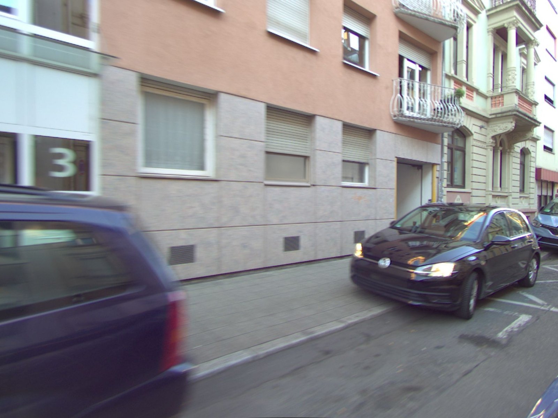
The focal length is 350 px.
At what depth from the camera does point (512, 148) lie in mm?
14584

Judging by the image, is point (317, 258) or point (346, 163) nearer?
point (317, 258)

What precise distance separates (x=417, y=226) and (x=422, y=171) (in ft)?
17.3

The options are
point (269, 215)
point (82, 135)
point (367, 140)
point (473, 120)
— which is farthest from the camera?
point (473, 120)

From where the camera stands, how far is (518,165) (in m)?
15.4

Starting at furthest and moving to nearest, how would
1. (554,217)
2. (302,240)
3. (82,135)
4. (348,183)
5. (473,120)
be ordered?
(473,120), (554,217), (348,183), (302,240), (82,135)

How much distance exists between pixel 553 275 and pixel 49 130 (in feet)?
30.1

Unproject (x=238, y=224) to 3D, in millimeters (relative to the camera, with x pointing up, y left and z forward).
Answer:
(-262, 713, 6078)

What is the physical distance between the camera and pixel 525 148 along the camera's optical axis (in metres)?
16.9

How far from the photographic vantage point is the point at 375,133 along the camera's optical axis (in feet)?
28.3

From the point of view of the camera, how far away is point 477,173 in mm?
12607

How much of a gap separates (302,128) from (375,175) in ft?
8.23

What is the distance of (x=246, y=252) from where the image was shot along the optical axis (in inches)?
244

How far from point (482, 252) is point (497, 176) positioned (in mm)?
11533

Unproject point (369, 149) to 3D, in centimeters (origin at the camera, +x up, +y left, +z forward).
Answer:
(145, -231, 870)

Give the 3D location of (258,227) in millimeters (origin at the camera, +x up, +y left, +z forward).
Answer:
(-320, 371, 6344)

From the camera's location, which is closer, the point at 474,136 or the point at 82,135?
the point at 82,135

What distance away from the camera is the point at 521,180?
1681cm

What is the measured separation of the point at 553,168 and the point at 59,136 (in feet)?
73.2

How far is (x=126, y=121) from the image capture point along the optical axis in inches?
193

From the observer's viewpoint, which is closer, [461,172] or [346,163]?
[346,163]

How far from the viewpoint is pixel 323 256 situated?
7.45 meters

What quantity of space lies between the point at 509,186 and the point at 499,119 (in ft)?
10.8
